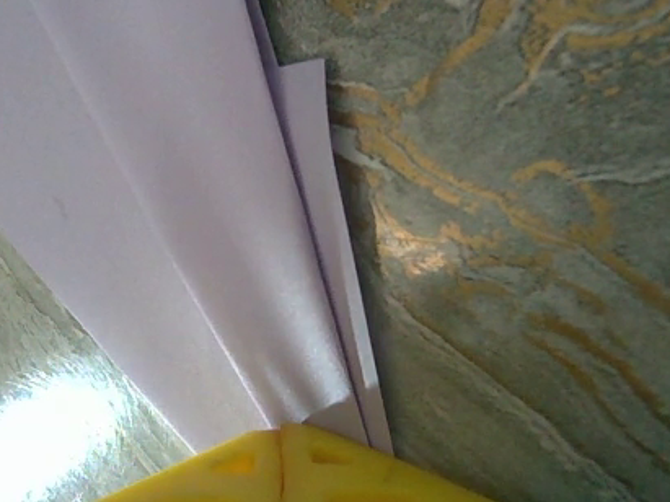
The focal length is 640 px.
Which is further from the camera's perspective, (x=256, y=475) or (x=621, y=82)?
(x=256, y=475)

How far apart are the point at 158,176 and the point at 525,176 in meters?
0.054

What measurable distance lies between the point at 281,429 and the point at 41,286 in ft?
0.235

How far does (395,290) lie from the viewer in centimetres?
7.5

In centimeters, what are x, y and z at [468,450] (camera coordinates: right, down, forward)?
(1.5, 2.3, 7.6)

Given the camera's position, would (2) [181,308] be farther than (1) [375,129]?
Yes

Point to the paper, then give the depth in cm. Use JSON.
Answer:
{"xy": [116, 121], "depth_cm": 9.5}

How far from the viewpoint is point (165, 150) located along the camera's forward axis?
3.52 inches

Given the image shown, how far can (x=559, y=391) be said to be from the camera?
0.218 feet

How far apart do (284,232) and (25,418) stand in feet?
0.390

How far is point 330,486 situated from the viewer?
2.90 inches

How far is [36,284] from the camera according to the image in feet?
0.435

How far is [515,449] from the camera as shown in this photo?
7.2 centimetres

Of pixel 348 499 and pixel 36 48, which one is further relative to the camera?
pixel 36 48

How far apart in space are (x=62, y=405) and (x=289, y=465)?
8.7cm

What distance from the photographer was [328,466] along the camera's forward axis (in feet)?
0.260

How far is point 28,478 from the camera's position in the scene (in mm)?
172

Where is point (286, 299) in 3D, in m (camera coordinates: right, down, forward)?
(-0.007, 0.006, 0.084)
